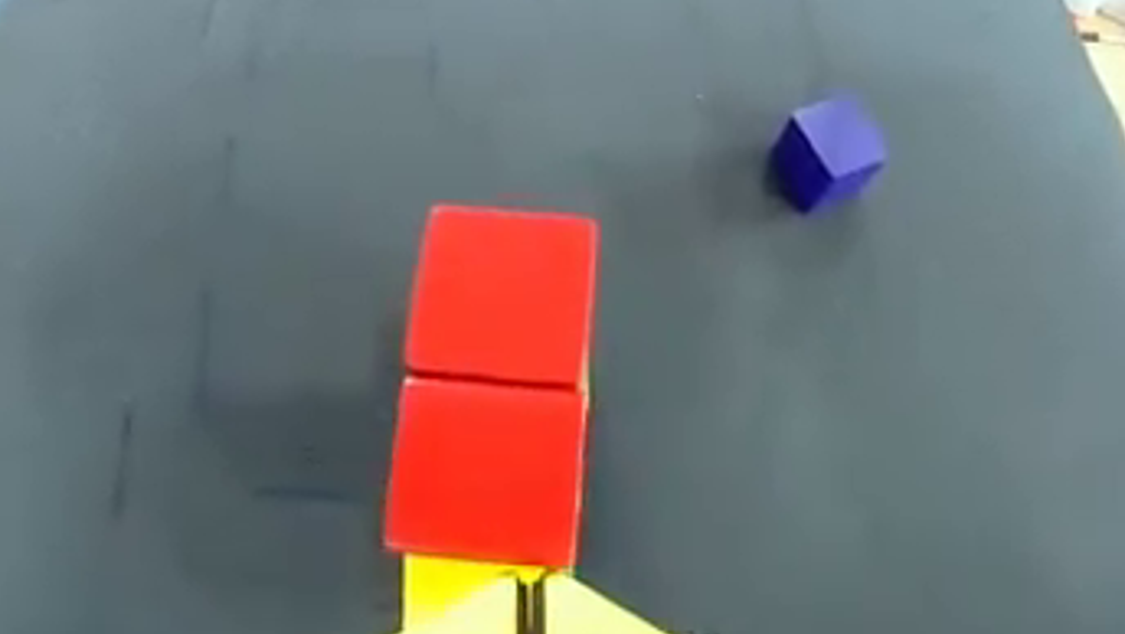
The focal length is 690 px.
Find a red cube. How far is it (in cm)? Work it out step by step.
Position in the image: (485, 482)
Edges: (392, 463), (581, 480)
Apparent span = √((581 - 392)² + (480 - 463)²) = 190 px
Physical span ≈ 3.1 cm
Depth = focal length · physical span / apparent span = 690 · 3.1 / 190 = 11.3 cm
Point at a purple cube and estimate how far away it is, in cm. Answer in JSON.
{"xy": [829, 155], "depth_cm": 23.1}
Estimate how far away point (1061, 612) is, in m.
0.20
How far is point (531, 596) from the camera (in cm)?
10.6
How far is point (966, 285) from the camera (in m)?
0.25
